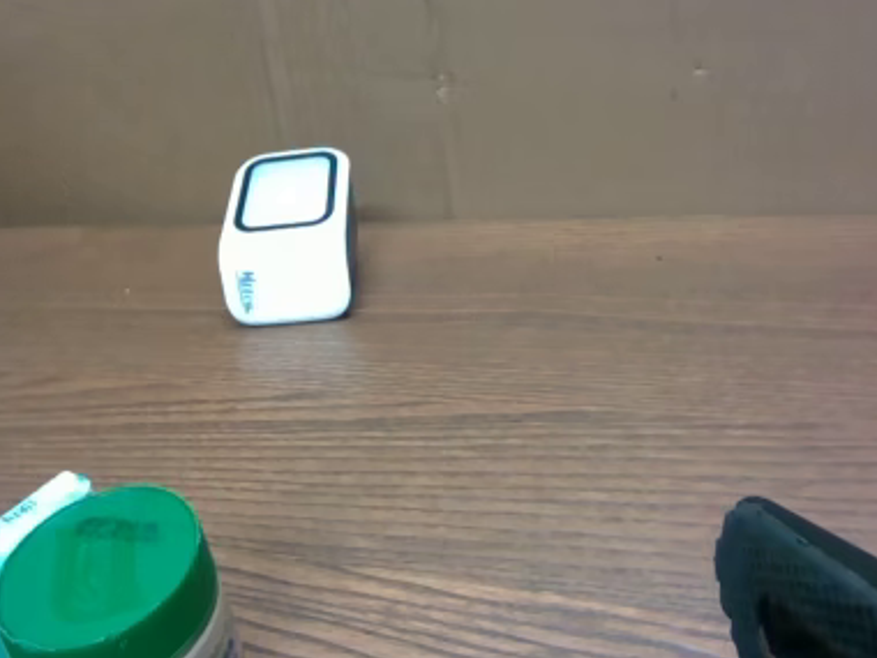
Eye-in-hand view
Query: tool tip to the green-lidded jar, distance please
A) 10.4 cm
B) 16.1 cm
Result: B)
